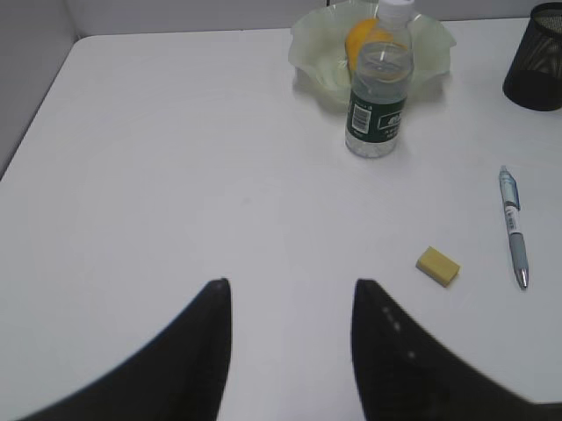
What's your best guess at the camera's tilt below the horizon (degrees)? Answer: 51 deg
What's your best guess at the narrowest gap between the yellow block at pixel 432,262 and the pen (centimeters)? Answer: 5.0 cm
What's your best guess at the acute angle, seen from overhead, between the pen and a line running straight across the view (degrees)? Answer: 78 deg
